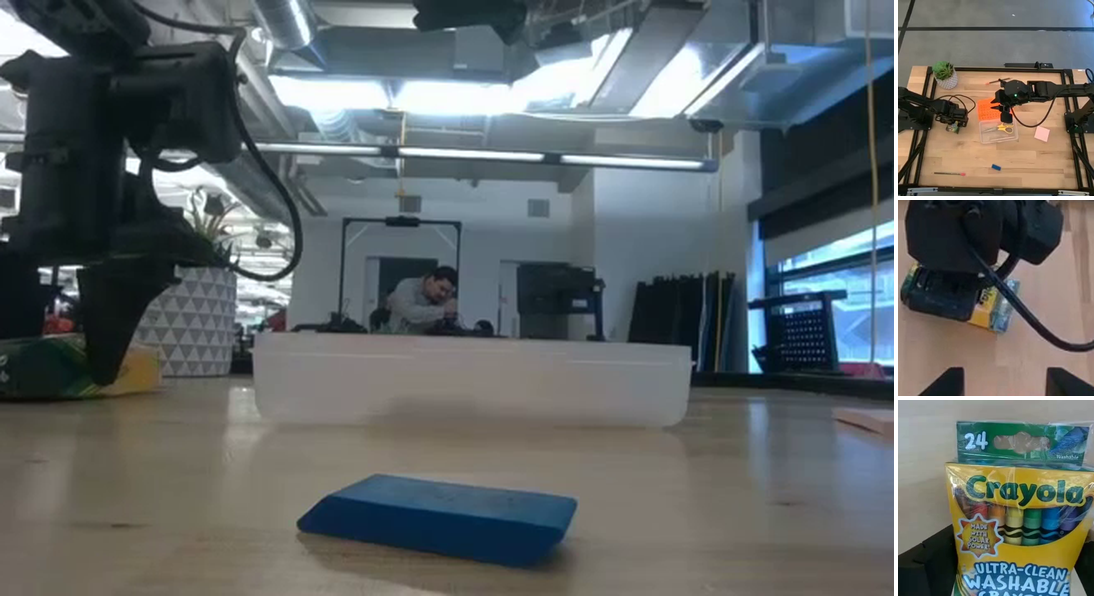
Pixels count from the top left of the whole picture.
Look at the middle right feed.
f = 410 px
> How far into the scene is the spot at (971,393), counting from the camera? Measure in inches. A rough figure will do. Leave out the unit.
15
> I want to know how far the spot at (965,253) is from the camera. Measure in inches. A rough figure will do. Leave out the unit.
10
> Say which is more distant from the camera: the spot at (926,392) or the spot at (921,361).
spot at (921,361)
> the spot at (1019,351) vs the spot at (937,300), which is further away
spot at (1019,351)
> Estimate the distance from the camera to the spot at (961,352). Measure in inches. A rough figure will do. Leave out the unit.
16
> What's the as-the-crow-flies distance from the spot at (937,300) to the spot at (965,253)? Measure in inches. A rough figure will do. Leave out the unit.
3
